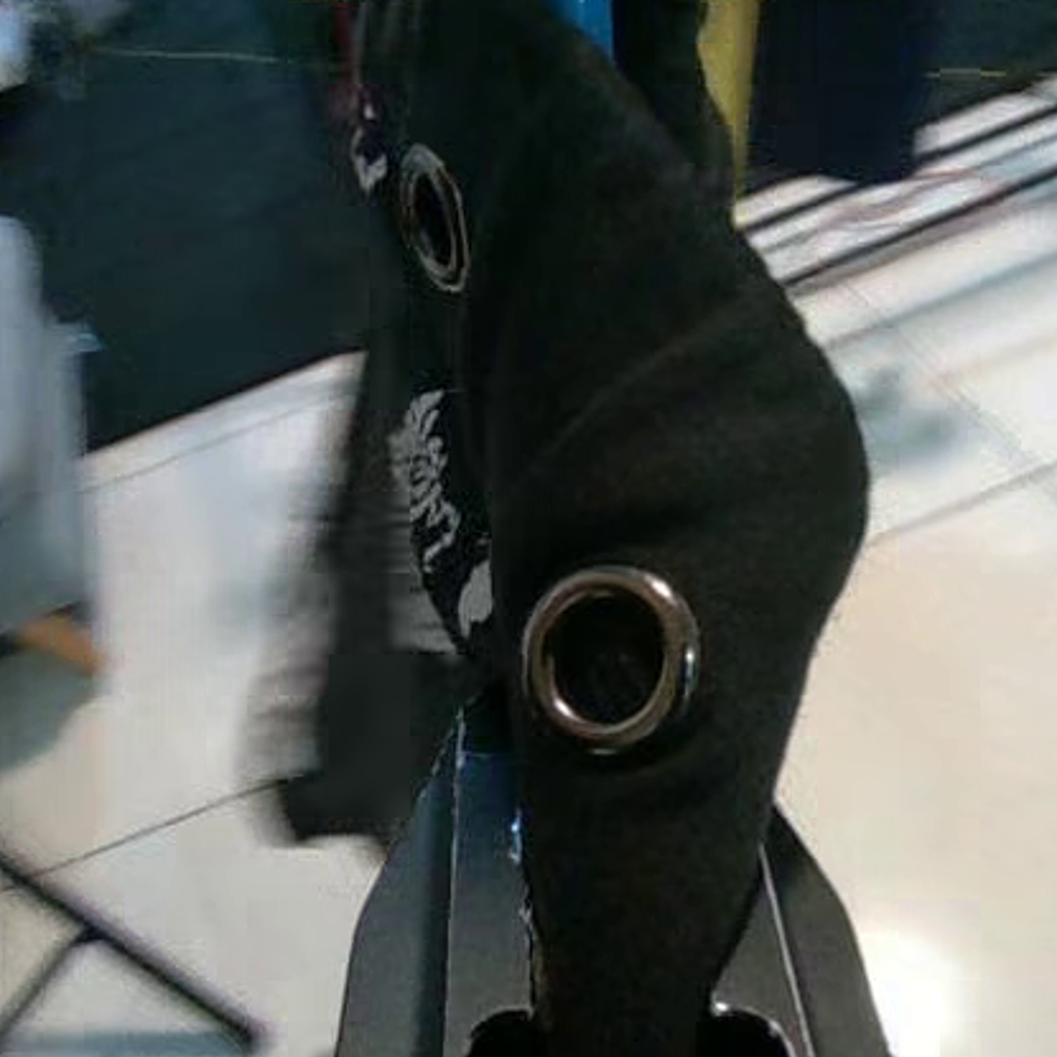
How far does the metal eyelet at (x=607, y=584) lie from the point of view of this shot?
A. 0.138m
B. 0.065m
B
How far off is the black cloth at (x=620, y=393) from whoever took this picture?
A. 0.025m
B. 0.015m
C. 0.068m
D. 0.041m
C
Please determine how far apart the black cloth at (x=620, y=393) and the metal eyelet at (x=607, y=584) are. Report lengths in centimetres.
1.3cm.
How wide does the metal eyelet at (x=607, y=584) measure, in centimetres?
1.2cm.
